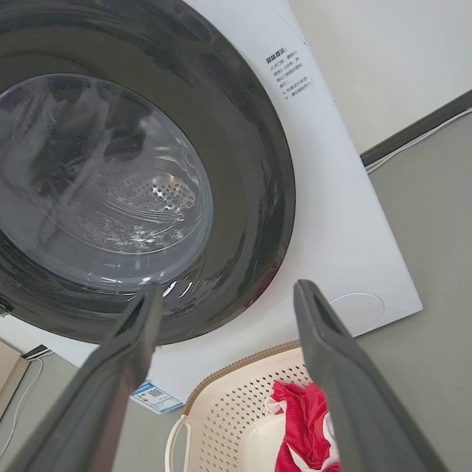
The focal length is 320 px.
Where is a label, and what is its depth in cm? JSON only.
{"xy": [286, 64], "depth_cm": 33.8}
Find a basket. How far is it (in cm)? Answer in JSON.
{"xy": [236, 433], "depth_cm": 60.6}
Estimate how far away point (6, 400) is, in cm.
141.0
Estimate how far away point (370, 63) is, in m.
0.795
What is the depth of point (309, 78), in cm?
34.7
